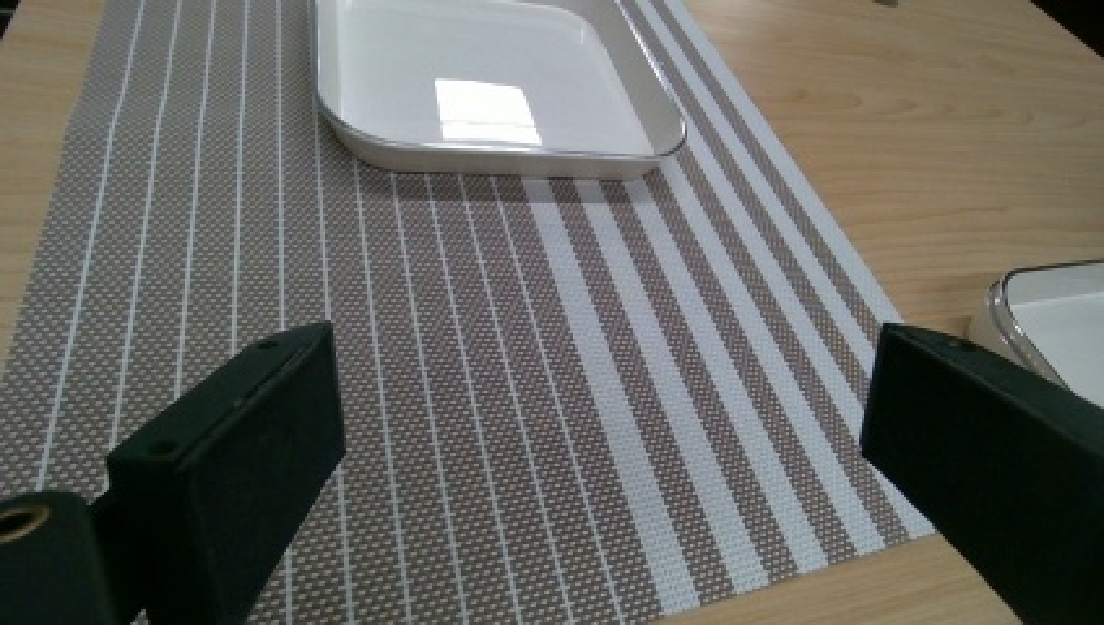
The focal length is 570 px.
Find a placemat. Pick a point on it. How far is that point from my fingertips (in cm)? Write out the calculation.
Where the fingertips would meet: at (600, 350), depth ≈ 11.4 cm
Placemat: at (607, 334), depth ≈ 19.2 cm
Forward = object depth - fingertip depth = 19.2 - 11.4 = 7.8 cm
Right of the fingertips ≈ 0.9 cm
Down from the fingertips ≈ 0.0 cm
Total distance = √(forward² + right² + down²) = √(7.8² + 0.9² + 0.0²) = 7.9 cm
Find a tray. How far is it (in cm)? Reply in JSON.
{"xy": [469, 84], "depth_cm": 25.2}
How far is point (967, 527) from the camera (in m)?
0.073
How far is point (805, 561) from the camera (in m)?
0.164
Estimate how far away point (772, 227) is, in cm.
25.1
